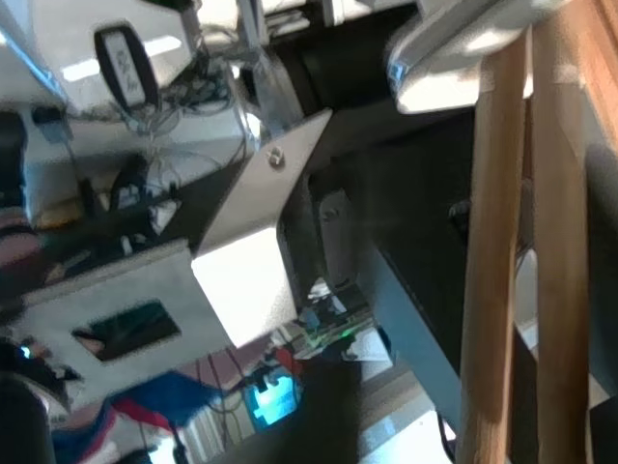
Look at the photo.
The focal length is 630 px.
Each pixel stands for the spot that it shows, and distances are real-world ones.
The point at (361, 34) and the point at (402, 262) sit about 20 centimetres from each other.
Of the point at (361, 34) and the point at (216, 279), the shallower in depth is the point at (216, 279).
The distance from the point at (216, 279) to the point at (155, 434) is 131 centimetres.
Comparing the point at (402, 262) and the point at (118, 167), the smaller distance from the camera belongs to the point at (402, 262).
The distance from the camera to the point at (109, 371) is 46 centimetres.
The picture puts the point at (485, 64) at a depth of 10 centimetres.
As far as I can tell, the point at (155, 434) is 159 centimetres from the camera.
